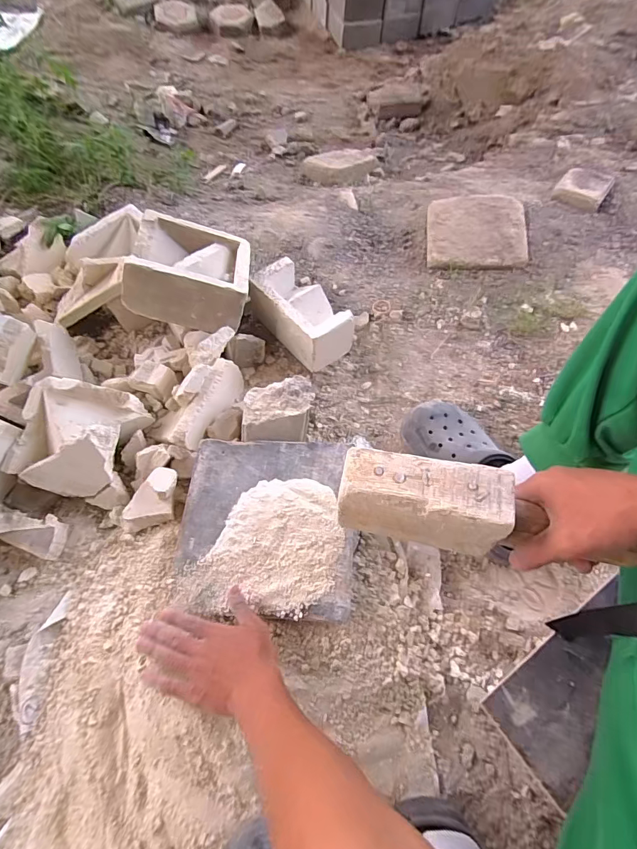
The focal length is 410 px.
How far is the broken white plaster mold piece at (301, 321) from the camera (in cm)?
80.5
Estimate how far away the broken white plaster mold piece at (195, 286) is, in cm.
77.9
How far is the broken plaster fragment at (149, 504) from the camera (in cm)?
61.6
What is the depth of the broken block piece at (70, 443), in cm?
65.8
